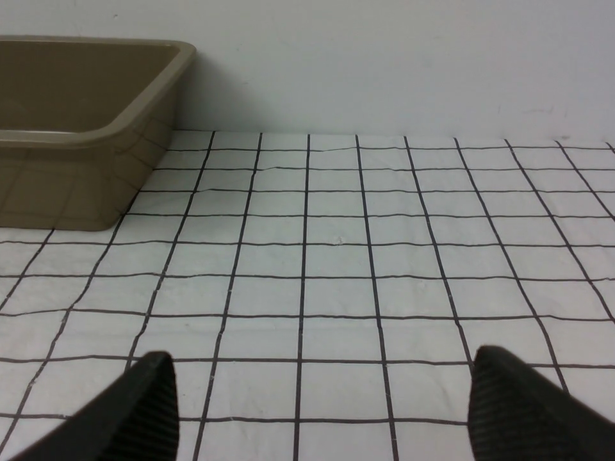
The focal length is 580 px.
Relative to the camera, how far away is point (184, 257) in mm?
412

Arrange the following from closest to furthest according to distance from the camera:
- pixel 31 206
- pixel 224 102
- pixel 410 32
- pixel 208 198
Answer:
pixel 31 206
pixel 208 198
pixel 410 32
pixel 224 102

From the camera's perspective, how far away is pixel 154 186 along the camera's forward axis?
503 millimetres

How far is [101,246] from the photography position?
1.394 feet

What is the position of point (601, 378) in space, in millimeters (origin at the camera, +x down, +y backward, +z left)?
(80, -313, -158)

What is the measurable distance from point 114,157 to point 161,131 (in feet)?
0.39

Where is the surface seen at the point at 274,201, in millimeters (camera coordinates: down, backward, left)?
(-24, -479, 27)

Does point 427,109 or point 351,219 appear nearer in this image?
point 351,219

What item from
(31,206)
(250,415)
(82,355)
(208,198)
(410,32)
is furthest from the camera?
(410,32)

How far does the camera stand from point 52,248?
0.42 m

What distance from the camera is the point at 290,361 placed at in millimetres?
324

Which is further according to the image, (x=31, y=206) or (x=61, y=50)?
(x=61, y=50)

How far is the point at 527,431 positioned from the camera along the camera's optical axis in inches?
3.60

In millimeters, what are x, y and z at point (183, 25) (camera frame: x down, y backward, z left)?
(-193, -551, 117)

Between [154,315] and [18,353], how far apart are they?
0.254 ft

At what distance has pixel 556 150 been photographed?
55.7 cm

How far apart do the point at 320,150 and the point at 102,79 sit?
0.22 m

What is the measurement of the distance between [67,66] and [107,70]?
0.129ft

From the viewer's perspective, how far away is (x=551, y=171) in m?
0.52

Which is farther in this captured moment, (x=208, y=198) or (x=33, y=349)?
(x=208, y=198)

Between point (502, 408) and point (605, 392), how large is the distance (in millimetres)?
244

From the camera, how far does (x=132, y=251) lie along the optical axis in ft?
1.38

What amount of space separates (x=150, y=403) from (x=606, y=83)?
1.802 ft
